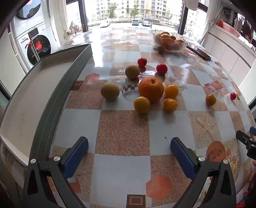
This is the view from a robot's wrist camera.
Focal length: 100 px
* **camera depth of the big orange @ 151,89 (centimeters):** 12.5
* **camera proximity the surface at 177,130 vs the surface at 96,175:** surface at 96,175
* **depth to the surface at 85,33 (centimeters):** 42.5
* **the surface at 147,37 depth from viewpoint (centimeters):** 32.4
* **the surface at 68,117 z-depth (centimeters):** 12.9
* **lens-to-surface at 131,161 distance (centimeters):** 9.9
